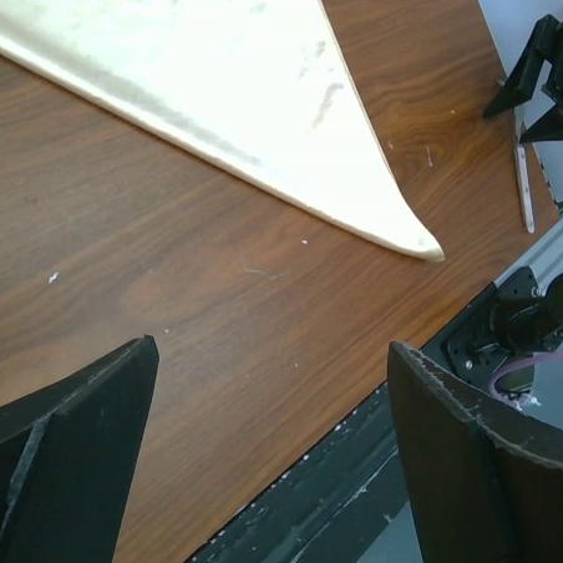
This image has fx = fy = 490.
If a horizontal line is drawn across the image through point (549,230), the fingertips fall below it.
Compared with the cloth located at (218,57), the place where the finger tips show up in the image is lower.
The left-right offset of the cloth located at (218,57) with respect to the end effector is 0.06 m left.
